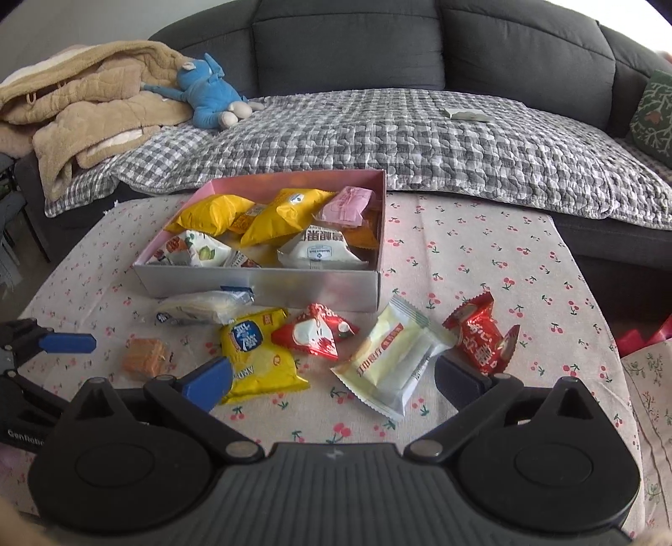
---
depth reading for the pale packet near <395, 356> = 22.2 cm
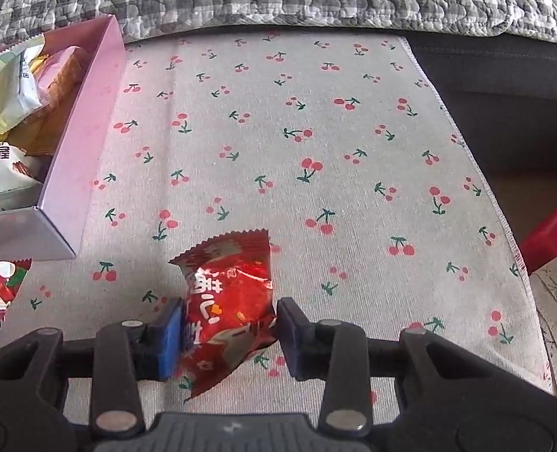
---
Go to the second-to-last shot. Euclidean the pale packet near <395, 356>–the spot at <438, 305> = 7.7 cm
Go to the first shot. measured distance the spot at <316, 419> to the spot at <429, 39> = 97.3 cm
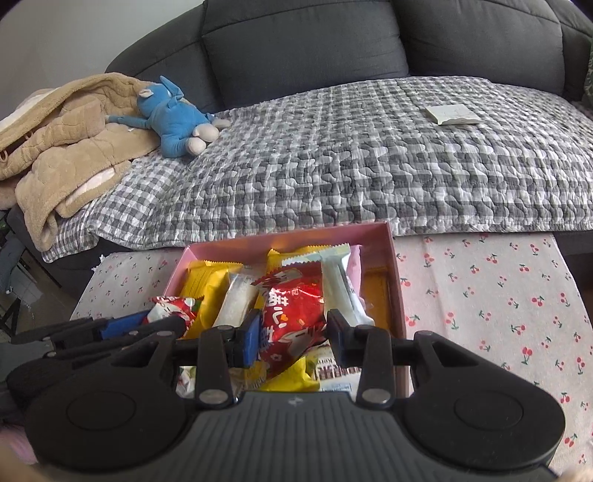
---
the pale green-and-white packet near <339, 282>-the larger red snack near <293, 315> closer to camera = The larger red snack
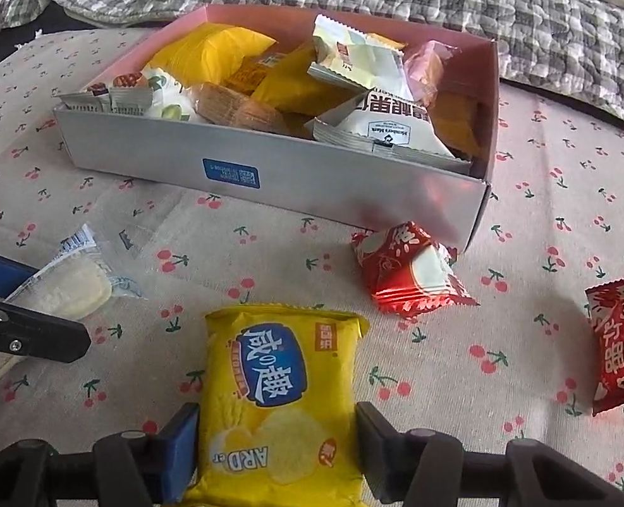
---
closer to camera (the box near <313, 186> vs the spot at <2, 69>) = The box near <313, 186>
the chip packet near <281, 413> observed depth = 12.9 cm
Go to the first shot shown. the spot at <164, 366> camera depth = 24.3 cm
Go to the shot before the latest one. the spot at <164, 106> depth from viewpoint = 61.0 cm
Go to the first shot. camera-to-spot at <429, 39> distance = 66.5 cm
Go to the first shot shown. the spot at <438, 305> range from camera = 27.0 cm
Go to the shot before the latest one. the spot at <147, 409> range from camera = 4.7 cm
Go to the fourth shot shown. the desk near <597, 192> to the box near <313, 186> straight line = 19.6 cm
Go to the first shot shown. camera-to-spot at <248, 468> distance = 5.0 cm
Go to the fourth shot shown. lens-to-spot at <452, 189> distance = 20.5 cm
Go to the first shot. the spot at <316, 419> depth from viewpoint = 20.5 cm
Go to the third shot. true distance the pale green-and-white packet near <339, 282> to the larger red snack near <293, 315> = 10.1 cm
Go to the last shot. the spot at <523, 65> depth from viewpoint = 34.5 cm
